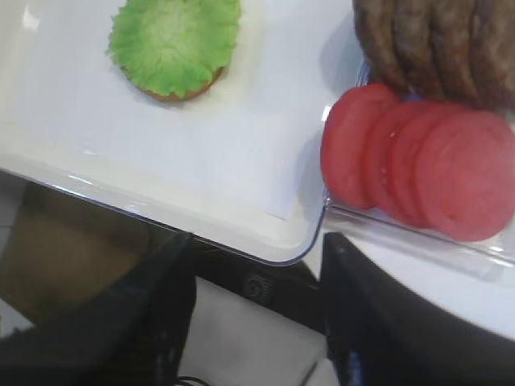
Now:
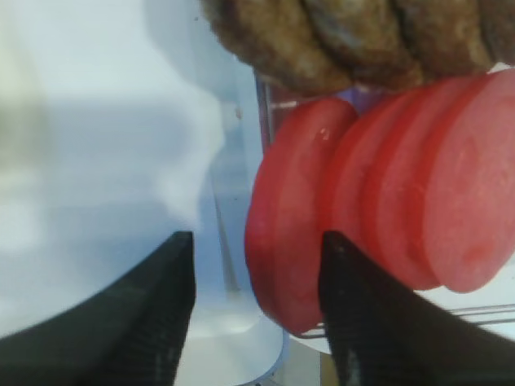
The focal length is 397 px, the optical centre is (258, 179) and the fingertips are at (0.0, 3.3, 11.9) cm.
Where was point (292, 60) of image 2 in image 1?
[381, 49]
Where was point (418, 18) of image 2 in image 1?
[439, 49]
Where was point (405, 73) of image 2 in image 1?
[431, 81]
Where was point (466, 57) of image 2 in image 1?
[460, 77]
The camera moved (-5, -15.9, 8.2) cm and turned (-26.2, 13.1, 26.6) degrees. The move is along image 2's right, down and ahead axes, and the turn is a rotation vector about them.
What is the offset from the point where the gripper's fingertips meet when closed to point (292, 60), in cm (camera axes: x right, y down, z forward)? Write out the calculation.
In image 1: (381, 49)
Lens distortion: small
Without the rotation = (381, 49) rotated by (26.2, -13.1, -26.6) degrees = (170, -232)
Shift in y = -232 − 60 = -292 px
Pixels from centre = -232 − 179 = -411 px
Depth = (focal length × move down − pixels from centre × move ahead) ÷ shift = (397 × (-15.9) − (-411) × 8.2) ÷ (-292) = (-6312.3 − (-3370.2)) ÷ (-292) = -2942.1 ÷ (-292) = 10.1 cm
Right of the camera = (x − centre x) × depth ÷ focal length = (292 − 258) × 10.1 ÷ 397 = 0.9 cm
Down from the camera = (y − centre y) × depth ÷ focal length = (60 − 179) × 10.1 ÷ 397 = -3.0 cm
Offset = (right, down, depth) − fingertips = (0.9, -3.0, 10.1) − (0.0, 3.3, 11.9) = (0.9, -6.3, -1.8) cm
Would closing now pinch that exact spot? no
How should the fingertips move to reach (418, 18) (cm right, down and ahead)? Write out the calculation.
In image 1: (439, 49)
Lens distortion: small
Without the rotation = (439, 49) rotated by (26.2, -13.1, -26.6) degrees = (238, -259)
Shift in y = -259 − 18 = -277 px
Pixels from centre = -259 − 179 = -438 px
Depth = (focal length × move down − pixels from centre × move ahead) ÷ shift = (397 × (-15.9) − (-438) × 8.2) ÷ (-277) = (-6312.3 − (-3591.6)) ÷ (-277) = -2720.7 ÷ (-277) = 9.8 cm
Right of the camera = (x − centre x) × depth ÷ focal length = (418 − 258) × 9.8 ÷ 397 = 3.9 cm
Down from the camera = (y − centre y) × depth ÷ focal length = (18 − 179) × 9.8 ÷ 397 = -4.0 cm
Offset = (right, down, depth) − fingertips = (3.9, -4.0, 9.8) − (0.0, 3.3, 11.9) = (3.9, -7.3, -2.1) cm
Would closing now pinch that exact spot? no
